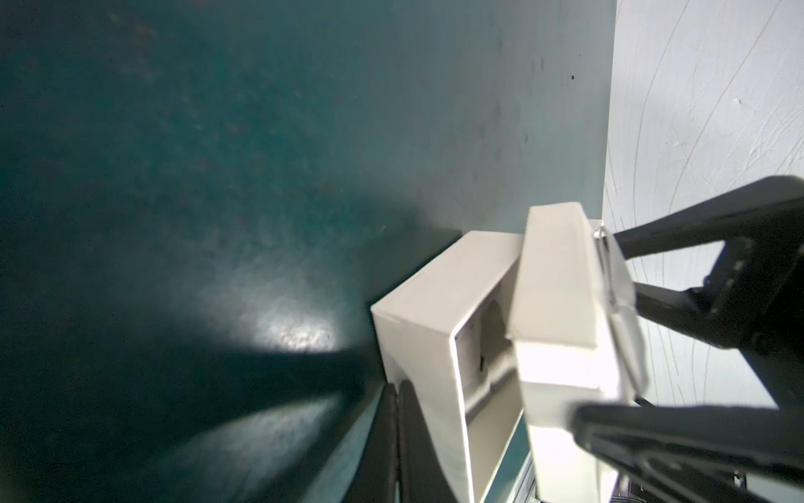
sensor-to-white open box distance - 8.3cm
